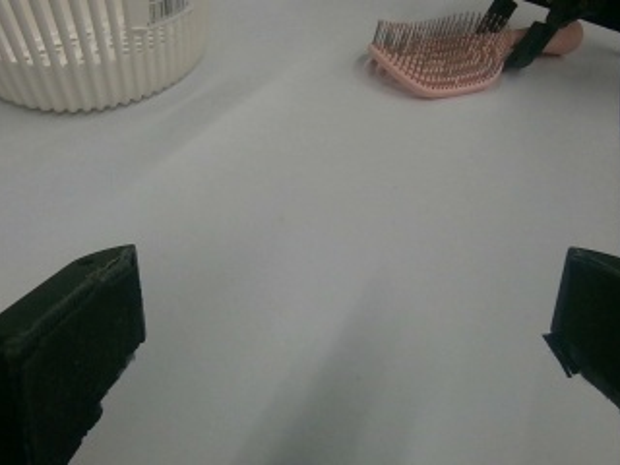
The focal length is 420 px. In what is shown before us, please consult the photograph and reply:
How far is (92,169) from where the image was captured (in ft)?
0.712

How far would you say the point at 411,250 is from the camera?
212 millimetres

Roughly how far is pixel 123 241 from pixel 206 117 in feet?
0.341

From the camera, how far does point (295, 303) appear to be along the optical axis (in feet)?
0.600

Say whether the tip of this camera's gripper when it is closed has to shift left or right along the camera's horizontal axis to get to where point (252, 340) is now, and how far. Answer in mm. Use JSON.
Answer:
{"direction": "left", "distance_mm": 33}

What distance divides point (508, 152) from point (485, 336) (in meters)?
0.149

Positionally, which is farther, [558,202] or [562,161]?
[562,161]

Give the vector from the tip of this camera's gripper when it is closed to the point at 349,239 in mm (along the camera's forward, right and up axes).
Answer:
(99, 10, 3)

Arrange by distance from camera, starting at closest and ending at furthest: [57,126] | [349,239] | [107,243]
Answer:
[107,243], [349,239], [57,126]

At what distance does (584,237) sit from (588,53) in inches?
10.79

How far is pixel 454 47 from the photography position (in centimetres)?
34.7

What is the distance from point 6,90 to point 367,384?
9.47 inches

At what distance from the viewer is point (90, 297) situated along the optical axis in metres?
0.072

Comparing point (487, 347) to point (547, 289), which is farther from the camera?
point (547, 289)

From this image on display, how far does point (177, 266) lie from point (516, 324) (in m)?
0.156

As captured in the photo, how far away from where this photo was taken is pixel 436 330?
0.184m

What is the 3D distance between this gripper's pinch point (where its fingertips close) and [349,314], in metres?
0.077

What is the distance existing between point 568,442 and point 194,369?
14.5 centimetres

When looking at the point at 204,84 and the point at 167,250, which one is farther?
the point at 204,84

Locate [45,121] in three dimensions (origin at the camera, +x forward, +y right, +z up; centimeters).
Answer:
(23.5, -15.0, 6.3)

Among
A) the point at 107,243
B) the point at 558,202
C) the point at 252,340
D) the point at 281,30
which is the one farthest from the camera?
the point at 281,30

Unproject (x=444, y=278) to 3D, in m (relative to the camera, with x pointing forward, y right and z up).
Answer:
(0.204, 0.065, -0.022)

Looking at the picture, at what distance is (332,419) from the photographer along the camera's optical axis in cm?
15.3

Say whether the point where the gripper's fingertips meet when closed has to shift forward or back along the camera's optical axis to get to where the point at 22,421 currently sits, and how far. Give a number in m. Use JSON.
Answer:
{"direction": "back", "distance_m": 0.056}

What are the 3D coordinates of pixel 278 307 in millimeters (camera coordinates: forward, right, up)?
(180, -14, -32)

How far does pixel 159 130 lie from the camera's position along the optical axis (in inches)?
9.62

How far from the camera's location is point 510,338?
18.7 centimetres
